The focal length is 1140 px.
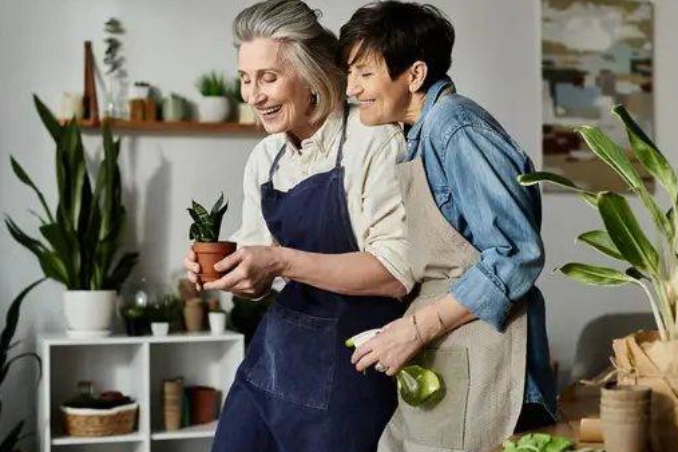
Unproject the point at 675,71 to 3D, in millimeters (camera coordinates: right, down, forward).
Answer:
(1805, -827, 6083)

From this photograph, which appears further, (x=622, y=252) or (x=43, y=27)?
(x=43, y=27)

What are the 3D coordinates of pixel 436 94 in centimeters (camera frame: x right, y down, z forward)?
(19, -25, 216)

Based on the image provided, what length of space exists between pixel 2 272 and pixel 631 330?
9.22 ft

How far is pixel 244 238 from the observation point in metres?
2.62

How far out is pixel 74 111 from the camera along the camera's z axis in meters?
4.94

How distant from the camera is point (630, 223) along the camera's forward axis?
1745 mm

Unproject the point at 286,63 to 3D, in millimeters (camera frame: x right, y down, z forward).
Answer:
(-108, -337, 2362)

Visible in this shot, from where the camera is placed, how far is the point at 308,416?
90.7 inches

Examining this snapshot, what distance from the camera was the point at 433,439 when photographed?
79.7 inches

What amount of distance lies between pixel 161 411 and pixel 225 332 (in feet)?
1.54

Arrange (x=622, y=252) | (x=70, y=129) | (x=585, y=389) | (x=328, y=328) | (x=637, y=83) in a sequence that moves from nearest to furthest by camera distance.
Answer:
(x=622, y=252), (x=328, y=328), (x=585, y=389), (x=70, y=129), (x=637, y=83)

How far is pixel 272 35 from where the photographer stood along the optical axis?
2.36 meters

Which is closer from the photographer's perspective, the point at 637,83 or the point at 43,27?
the point at 43,27

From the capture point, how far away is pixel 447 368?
2028 millimetres

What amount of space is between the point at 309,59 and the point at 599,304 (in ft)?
12.8

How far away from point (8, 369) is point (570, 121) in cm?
299

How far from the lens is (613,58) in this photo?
592 centimetres

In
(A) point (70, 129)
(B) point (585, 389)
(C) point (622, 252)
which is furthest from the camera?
(A) point (70, 129)

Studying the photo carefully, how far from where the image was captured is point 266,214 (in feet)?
8.19

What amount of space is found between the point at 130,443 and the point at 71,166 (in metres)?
1.24

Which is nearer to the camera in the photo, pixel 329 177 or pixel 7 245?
pixel 329 177

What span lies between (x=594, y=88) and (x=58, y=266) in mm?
2856
